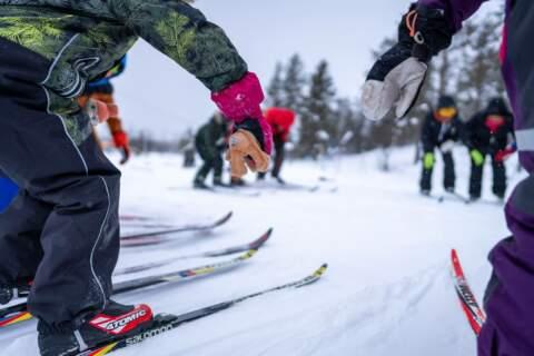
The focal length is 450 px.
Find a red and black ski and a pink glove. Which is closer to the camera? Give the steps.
Red and black ski: at (466, 296), depth ≈ 164.7 cm
Pink glove: at (246, 108), depth ≈ 142.2 cm
Comparison: 142.2 < 164.7
Answer: pink glove
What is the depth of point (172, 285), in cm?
178.6
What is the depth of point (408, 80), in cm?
137.7
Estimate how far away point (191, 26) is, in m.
1.37
